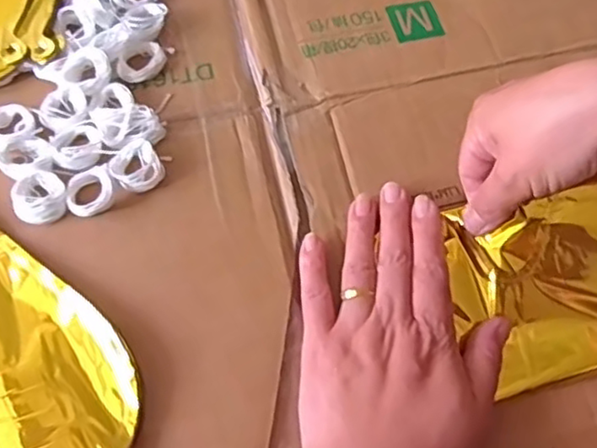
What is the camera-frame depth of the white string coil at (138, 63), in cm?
40.7
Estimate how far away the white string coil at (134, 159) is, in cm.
37.5
